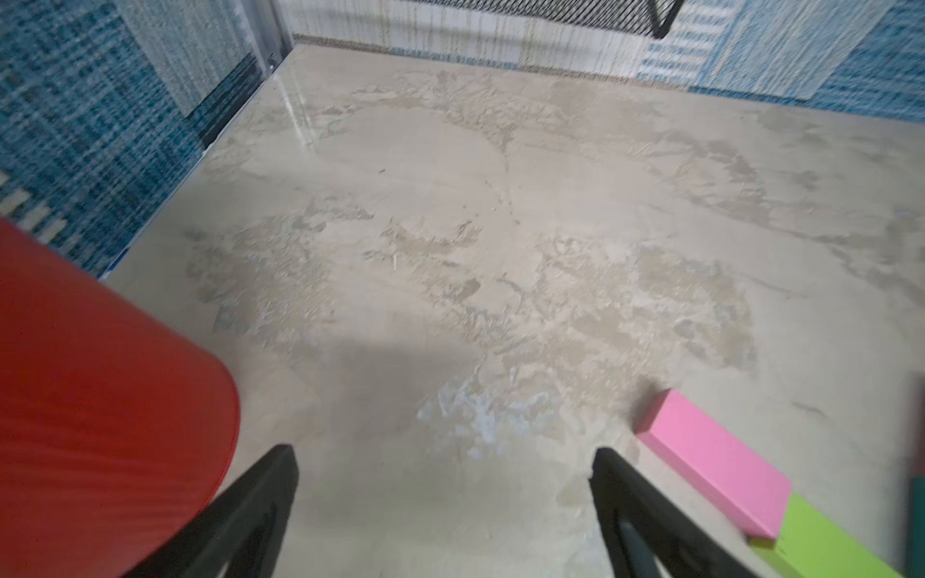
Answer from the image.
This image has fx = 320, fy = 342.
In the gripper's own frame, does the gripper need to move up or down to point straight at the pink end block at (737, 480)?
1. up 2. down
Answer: 2.
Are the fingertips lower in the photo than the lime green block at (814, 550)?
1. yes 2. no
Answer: 2.
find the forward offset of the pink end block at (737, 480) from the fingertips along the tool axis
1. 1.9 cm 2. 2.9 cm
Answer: 2.
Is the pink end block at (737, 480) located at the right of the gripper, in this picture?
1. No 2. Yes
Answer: 2.
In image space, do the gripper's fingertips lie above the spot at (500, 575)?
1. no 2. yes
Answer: 2.
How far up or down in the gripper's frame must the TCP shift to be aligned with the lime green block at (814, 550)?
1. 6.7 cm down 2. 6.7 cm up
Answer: 1.
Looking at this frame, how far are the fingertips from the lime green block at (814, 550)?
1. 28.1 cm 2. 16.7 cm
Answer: 2.
